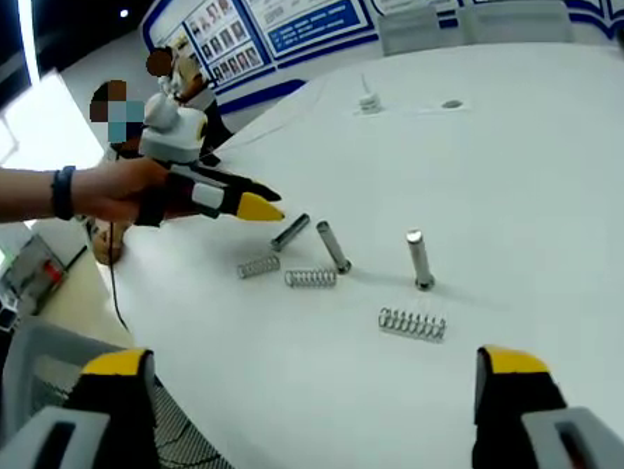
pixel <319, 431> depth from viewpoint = 17.7cm
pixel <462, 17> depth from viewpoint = 72.1cm
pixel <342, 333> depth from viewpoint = 23.4cm
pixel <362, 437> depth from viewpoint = 16.3cm
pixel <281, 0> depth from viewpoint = 203.7cm
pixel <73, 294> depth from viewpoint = 258.6cm
